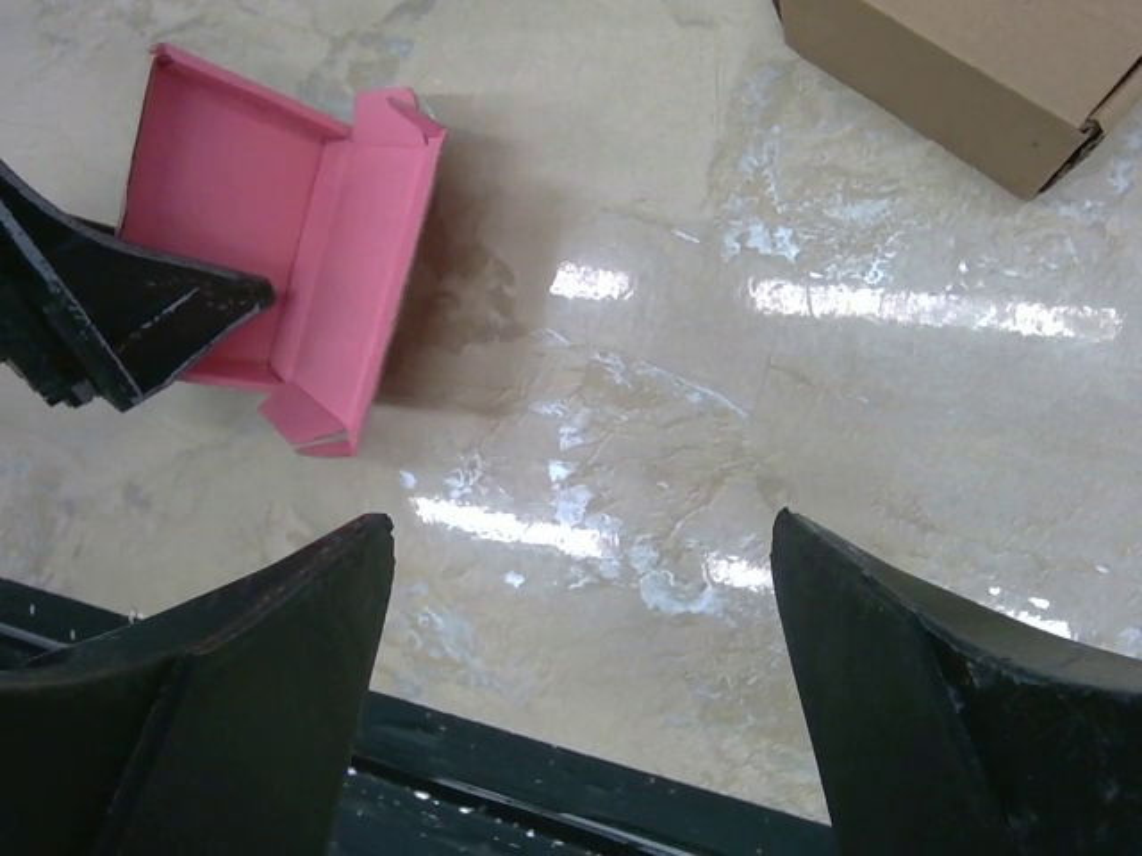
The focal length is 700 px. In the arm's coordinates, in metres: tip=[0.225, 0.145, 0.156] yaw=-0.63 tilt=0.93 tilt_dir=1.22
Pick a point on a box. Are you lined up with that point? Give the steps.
Box: at (1017, 84)
Where the gripper would land if lowered vertically: (709, 484)
Error right in the picture ≈ 0.098 m
Error up in the picture ≈ 0.115 m
Picture right, in the arm's axes = (cos(yaw), sin(yaw)) = (cos(-0.63), sin(-0.63)) = (0.808, -0.589)
Picture up, in the arm's axes = (-sin(yaw), cos(yaw)) = (0.589, 0.808)
Move = error right * picture right + error up * picture up = 0.098 * (0.808, -0.589) + 0.115 * (0.589, 0.808) = (0.147, 0.035) m
New position = tip + move = (0.225, 0.145) + (0.147, 0.035) = (0.372, 0.180) m
Length of the move = sqrt(0.147^2 + 0.035^2) = 0.151 m
Lined up (within 0.02 m)? 0.151 >= 0.02, so no
